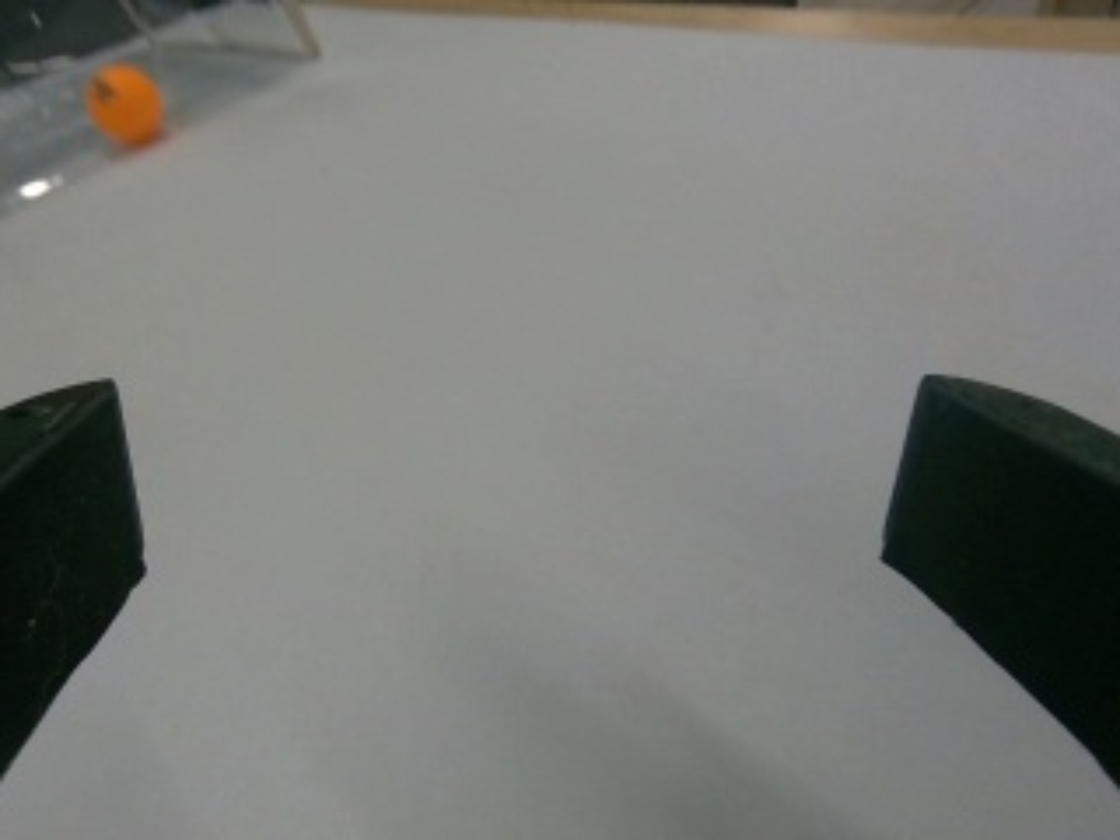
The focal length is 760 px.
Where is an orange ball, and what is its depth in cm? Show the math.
Position in the image: (127, 110)
Opposite edges: (102, 130), (151, 80)
Span in the image = √((151 - 102)² + (130 - 80)²) = 70 px
Physical span ≈ 4.0 cm
Distance from the camera = focal length · physical span / span in the image = 760 · 4.0 / 70 = 43.4 cm
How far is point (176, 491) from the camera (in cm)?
21.1
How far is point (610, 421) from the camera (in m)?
0.199
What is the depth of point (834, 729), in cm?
13.1
